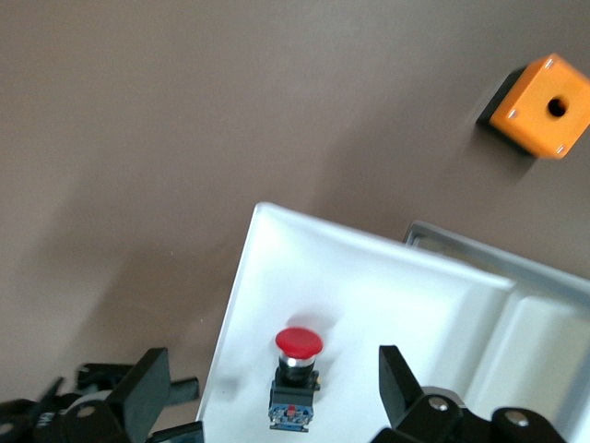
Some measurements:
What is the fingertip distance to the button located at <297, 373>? ~127mm
